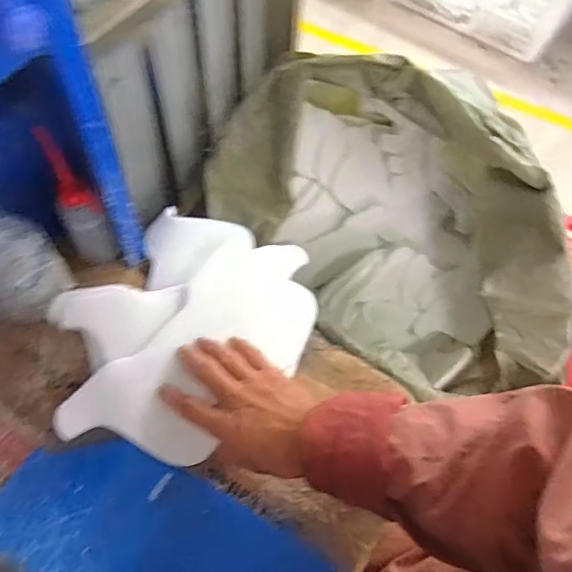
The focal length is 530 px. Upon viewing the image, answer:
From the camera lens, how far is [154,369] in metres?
0.51

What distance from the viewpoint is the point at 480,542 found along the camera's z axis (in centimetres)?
37.8

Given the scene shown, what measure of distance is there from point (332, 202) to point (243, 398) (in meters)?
0.63

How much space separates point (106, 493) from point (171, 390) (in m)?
0.11

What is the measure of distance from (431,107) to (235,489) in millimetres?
557

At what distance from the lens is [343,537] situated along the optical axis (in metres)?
0.50

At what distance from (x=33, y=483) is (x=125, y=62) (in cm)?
49.6

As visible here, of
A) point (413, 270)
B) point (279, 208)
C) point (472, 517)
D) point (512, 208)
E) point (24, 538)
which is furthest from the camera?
point (413, 270)

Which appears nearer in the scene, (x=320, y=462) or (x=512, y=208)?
(x=320, y=462)

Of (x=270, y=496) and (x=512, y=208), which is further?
(x=512, y=208)

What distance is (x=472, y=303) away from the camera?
3.143ft

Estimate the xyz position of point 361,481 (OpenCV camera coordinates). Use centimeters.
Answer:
(5.8, 15.1, 40.9)

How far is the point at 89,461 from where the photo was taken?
507 millimetres

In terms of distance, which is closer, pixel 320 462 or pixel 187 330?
pixel 320 462

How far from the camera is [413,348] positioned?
3.137 feet

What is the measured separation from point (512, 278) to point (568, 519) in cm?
55.7

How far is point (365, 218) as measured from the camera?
1031 mm

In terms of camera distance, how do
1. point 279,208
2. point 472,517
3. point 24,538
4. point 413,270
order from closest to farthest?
point 472,517 → point 24,538 → point 279,208 → point 413,270

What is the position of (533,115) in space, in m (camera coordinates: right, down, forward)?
(0.829, -0.573, 1.787)

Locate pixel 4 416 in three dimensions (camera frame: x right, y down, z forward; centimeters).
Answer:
(-28.1, 13.0, 53.1)

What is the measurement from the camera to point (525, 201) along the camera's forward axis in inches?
29.83

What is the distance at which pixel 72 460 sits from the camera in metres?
0.51

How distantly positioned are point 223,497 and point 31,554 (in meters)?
0.17
